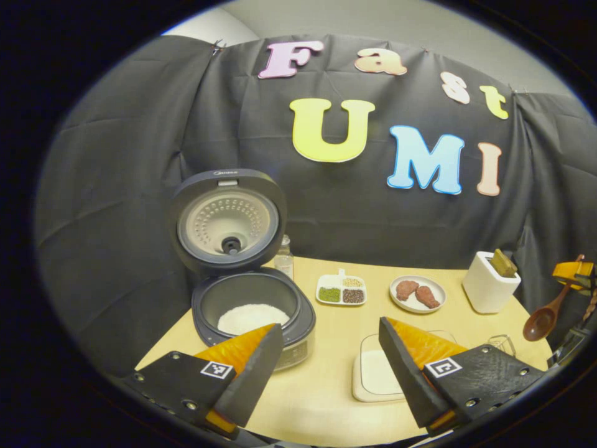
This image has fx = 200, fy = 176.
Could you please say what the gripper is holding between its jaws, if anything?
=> The gripper's jaws are open and nothing is held between them.
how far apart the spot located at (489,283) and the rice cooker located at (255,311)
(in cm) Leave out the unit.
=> 69
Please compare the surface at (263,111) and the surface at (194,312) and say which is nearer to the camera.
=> surface at (194,312)
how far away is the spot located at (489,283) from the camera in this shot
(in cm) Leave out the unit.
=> 37
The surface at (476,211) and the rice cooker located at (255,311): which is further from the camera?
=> surface at (476,211)
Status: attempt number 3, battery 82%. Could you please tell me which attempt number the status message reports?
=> The status message reports attempt number 3.
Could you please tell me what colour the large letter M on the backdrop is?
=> Blue with a white edge
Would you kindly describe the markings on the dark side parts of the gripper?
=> Each side has a square black-and-white printed marker on it.
